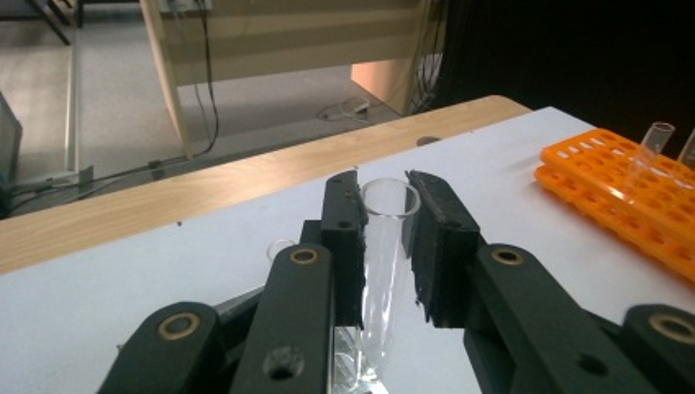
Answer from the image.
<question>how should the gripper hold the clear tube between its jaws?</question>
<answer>grip it gently and keep it upright, since it looks fragile and could crack if squeezed too hard.</answer>
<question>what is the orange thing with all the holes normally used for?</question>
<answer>holding test tubes upright</answer>
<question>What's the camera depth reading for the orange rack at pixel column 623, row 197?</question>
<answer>0.336 meters</answer>
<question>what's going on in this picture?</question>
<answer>a black gripper has its jaws around a clear test tube over a white-topped table, with an orange rack holding more tubes off to the right.</answer>
